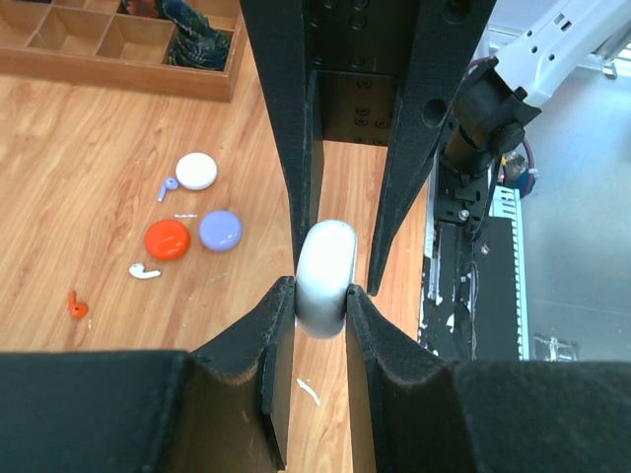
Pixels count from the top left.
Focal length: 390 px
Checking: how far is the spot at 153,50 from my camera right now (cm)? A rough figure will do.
~56 cm
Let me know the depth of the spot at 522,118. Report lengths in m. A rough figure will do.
~0.41 m
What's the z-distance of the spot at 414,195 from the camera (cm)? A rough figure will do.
~15 cm
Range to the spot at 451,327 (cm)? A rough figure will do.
~44 cm
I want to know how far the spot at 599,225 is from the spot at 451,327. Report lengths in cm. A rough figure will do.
~27 cm
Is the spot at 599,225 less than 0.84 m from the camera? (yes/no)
Yes
